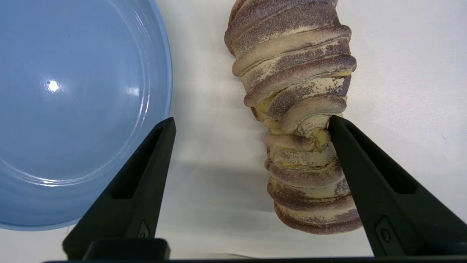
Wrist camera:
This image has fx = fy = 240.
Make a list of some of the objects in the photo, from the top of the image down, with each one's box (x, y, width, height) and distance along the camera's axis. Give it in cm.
1. blue plate: [0, 0, 172, 230]; 17.3 cm
2. brown twisted bread: [225, 0, 136, 234]; 12.2 cm

